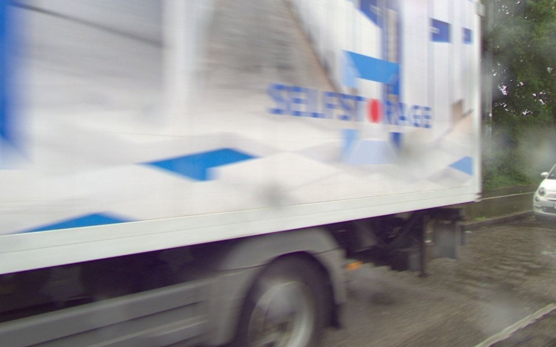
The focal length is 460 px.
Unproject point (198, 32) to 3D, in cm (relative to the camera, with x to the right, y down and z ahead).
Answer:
(-42, -72, 241)

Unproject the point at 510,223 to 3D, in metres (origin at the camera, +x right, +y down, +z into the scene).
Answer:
(5.27, 1.07, 10.68)

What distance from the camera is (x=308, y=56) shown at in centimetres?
299

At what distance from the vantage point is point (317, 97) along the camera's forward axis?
10.1 ft

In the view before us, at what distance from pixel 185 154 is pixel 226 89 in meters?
0.45

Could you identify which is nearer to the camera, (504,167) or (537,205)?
(537,205)

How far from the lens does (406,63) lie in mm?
3811

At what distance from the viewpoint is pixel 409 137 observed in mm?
3868

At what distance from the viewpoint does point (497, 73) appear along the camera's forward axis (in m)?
23.7

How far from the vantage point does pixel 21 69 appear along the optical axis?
183 cm

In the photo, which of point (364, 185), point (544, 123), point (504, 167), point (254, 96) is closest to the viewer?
point (254, 96)

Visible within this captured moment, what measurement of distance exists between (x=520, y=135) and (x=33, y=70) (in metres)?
23.5

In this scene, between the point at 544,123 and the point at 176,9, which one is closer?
the point at 176,9

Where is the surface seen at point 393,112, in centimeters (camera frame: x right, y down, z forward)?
(92, -48, 369)

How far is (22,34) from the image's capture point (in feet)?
5.96

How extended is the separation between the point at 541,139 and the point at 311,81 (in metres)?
25.0

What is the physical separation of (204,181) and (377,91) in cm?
173

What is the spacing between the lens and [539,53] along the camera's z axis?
21790 mm

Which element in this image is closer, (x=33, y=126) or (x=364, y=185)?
(x=33, y=126)

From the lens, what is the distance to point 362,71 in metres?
3.39

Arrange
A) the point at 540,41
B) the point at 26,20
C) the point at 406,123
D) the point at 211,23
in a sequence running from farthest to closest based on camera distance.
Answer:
the point at 540,41, the point at 406,123, the point at 211,23, the point at 26,20

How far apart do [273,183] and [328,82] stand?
2.74 ft

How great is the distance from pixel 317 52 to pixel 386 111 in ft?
2.94
